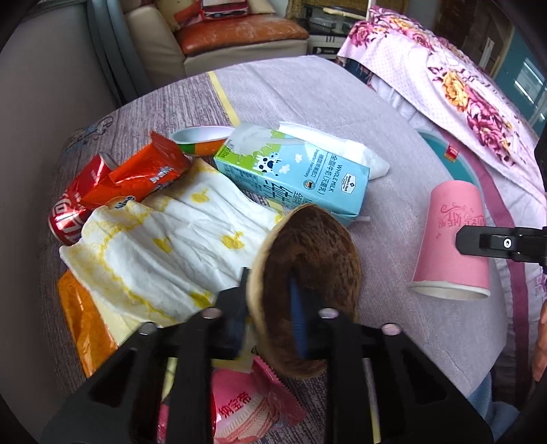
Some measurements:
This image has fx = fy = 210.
the blue milk carton at <301, 178>, width
I need it in millimetres. Return JSON. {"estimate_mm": 57}
Estimate the distance between the camera and the white-yellow paper at <164, 246>. I need it in millimetres. Return JSON. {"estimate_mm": 126}
Pick the nearer of the white tissue at <342, 147> and the orange wrapper at <144, 174>. Return JSON. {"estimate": "orange wrapper"}
